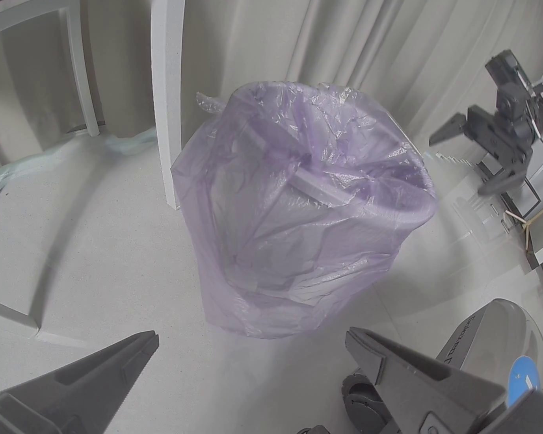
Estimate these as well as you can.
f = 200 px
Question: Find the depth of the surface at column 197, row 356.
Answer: about 22.5 cm

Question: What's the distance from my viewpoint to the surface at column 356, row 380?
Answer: about 21.7 cm

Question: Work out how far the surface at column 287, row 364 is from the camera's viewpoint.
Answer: about 24.9 cm

